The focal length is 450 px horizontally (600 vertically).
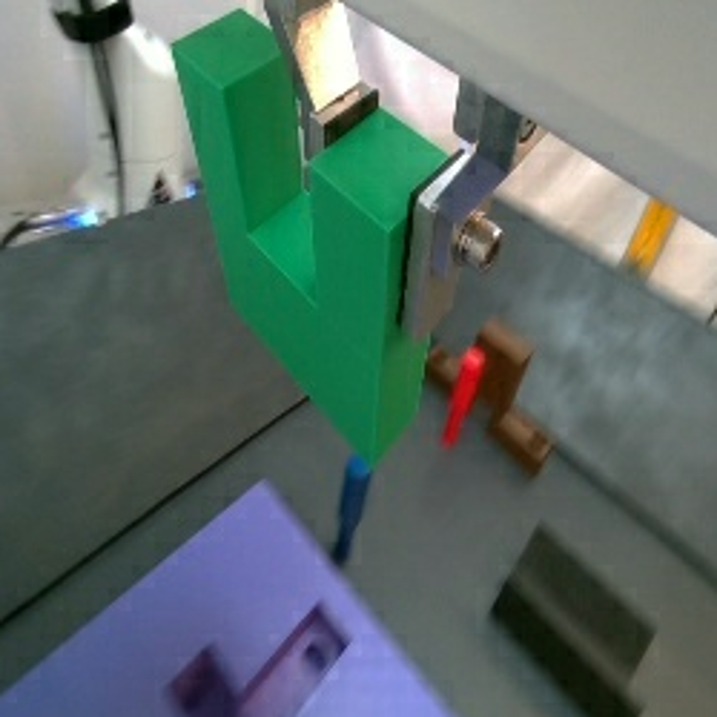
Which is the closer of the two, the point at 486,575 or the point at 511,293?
the point at 486,575

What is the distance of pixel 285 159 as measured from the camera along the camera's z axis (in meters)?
0.17

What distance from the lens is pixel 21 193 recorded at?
2.359ft

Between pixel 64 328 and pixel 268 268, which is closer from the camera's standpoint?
pixel 268 268

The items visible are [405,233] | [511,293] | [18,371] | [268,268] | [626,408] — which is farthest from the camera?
[511,293]

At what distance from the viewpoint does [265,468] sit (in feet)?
1.59

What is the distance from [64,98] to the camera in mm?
702

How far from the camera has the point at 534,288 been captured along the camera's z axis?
0.64 m

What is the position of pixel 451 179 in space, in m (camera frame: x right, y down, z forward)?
(0.023, -0.033, 0.111)

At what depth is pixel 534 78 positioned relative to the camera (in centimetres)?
6.7

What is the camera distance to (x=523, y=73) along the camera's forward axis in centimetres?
6.8

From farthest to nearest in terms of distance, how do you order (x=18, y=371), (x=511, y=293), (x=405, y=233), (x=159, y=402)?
1. (x=511, y=293)
2. (x=159, y=402)
3. (x=18, y=371)
4. (x=405, y=233)

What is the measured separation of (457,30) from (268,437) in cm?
46.8

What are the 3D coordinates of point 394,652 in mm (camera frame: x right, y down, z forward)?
(27, 165, 333)

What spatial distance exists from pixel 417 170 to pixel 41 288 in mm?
379

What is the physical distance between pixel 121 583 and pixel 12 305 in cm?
19.5

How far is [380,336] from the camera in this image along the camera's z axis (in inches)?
5.35

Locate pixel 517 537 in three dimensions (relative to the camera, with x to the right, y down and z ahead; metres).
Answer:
(0.174, 0.147, 0.492)

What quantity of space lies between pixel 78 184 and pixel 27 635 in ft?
1.43

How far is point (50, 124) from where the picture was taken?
2.309ft

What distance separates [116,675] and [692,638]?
0.53 meters

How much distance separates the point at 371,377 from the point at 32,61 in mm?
782

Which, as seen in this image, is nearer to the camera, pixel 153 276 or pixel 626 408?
pixel 153 276
